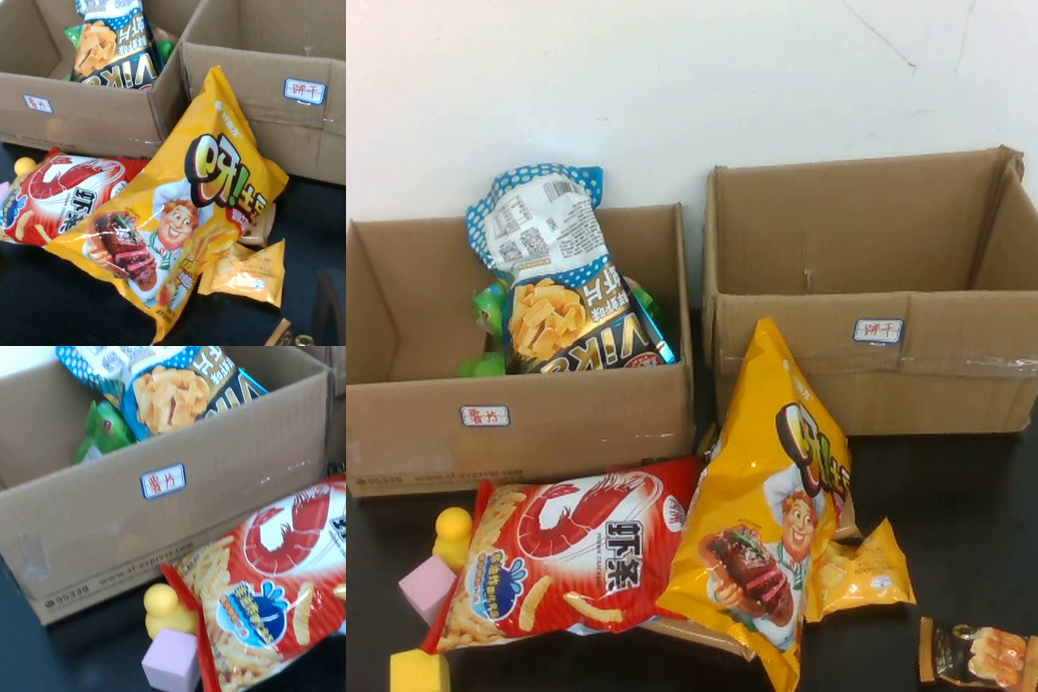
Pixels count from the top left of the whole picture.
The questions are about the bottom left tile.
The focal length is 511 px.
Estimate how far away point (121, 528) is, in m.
0.44
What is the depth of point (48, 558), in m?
0.43
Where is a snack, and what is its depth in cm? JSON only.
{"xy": [163, 380], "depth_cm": 49.6}
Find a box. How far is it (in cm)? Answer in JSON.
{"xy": [92, 542], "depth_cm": 43.6}
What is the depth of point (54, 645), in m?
0.47
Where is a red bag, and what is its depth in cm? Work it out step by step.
Location: (304, 585)
Edge pixels: (271, 505), (342, 634)
Apparent size = sqrt((342 - 271)**2 + (634 - 505)**2) = 147 px
Actual size ~ 11.4 cm
Depth = focal length * actual size / apparent size = 511 * 11.4 / 147 = 39.6 cm
